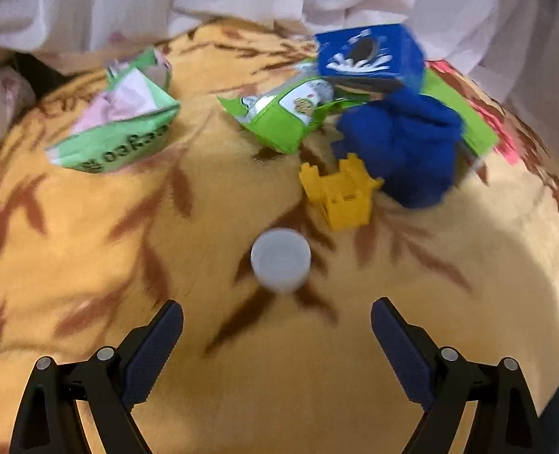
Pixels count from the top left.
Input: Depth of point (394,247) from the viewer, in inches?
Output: 6.4 in.
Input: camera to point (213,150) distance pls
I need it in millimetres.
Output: 182 mm.
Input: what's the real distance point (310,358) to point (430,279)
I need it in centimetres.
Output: 9.3 cm.
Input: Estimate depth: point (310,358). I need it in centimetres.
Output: 10.6 cm.
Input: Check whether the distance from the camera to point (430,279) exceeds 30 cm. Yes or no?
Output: No.
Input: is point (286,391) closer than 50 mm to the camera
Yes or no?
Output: No.
